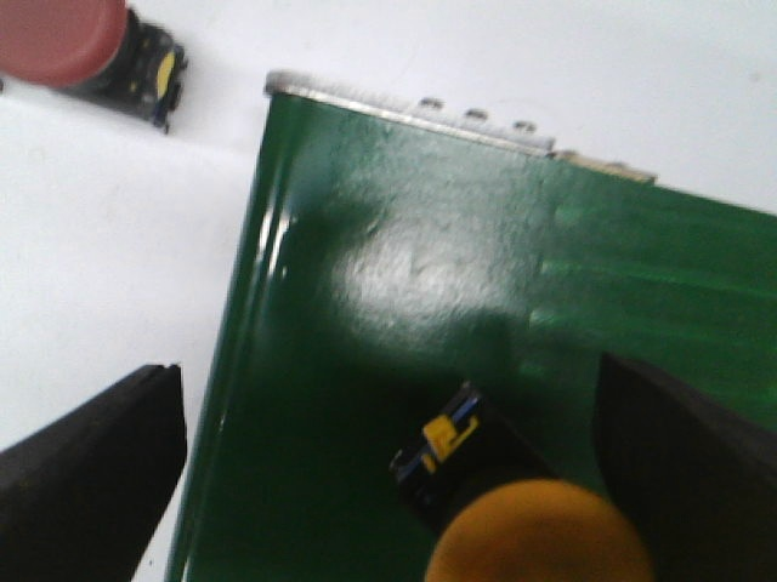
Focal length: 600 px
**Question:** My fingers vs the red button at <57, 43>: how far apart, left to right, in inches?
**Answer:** 3.2 inches left

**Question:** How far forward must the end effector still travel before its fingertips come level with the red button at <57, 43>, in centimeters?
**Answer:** 6.2 centimeters

